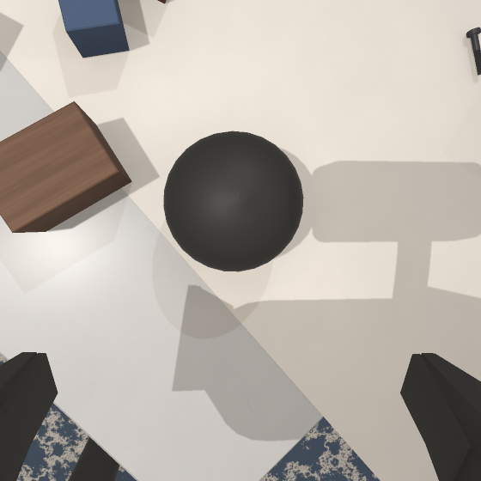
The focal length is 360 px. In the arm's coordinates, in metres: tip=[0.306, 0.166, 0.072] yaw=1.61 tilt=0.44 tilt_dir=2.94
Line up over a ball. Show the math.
Ball: at (233, 201)
Spot straight below the gripper: (211, 299)
Error right in the image ~ 0.005 m
Error up in the image ~ 0.053 m
Image right, in the arm's axes = (cos(yaw), sin(yaw)) = (cos(1.61), sin(1.61)) = (-0.039, 0.999)
Image up, in the arm's axes = (-sin(yaw), cos(yaw)) = (-0.999, -0.039)
Move = error right * image right + error up * image up = 0.005 * (-0.039, 0.999) + 0.053 * (-0.999, -0.039) = (-0.053, 0.003) m
Target = tip + move = (0.306, 0.166) + (-0.053, 0.003) = (0.253, 0.169) m
Distance to move = sqrt((-0.053)**2 + 0.003**2) = 0.053 m
Lined up before moving (within 0.02 m)? 0.053 >= 0.02, so no
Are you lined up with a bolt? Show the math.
Bolt: at (476, 46)
Spot straight below the gripper: (211, 299)
Error right in the image ~ 0.160 m
Error up in the image ~ 0.154 m
Image right, in the arm's axes = (cos(yaw), sin(yaw)) = (cos(1.61), sin(1.61)) = (-0.039, 0.999)
Image up, in the arm's axes = (-sin(yaw), cos(yaw)) = (-0.999, -0.039)
Move = error right * image right + error up * image up = 0.160 * (-0.039, 0.999) + 0.154 * (-0.999, -0.039) = (-0.160, 0.154) m
Target = tip + move = (0.306, 0.166) + (-0.160, 0.154) = (0.146, 0.320) m
Distance to move = sqrt((-0.160)**2 + 0.154**2) = 0.222 m
Lined up (within 0.02 m)? 0.222 >= 0.02, so no
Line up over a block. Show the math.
Block: at (56, 171)
Spot straight below the gripper: (211, 299)
Error right in the image ~ -0.070 m
Error up in the image ~ 0.067 m
Image right, in the arm's axes = (cos(yaw), sin(yaw)) = (cos(1.61), sin(1.61)) = (-0.039, 0.999)
Image up, in the arm's axes = (-sin(yaw), cos(yaw)) = (-0.999, -0.039)
Move = error right * image right + error up * image up = -0.070 * (-0.039, 0.999) + 0.067 * (-0.999, -0.039) = (-0.064, -0.073) m
Target = tip + move = (0.306, 0.166) + (-0.064, -0.073) = (0.242, 0.093) m
Distance to move = sqrt((-0.064)**2 + (-0.073)**2) = 0.097 m
Lined up before moving (within 0.02 m)? 0.097 >= 0.02, so no
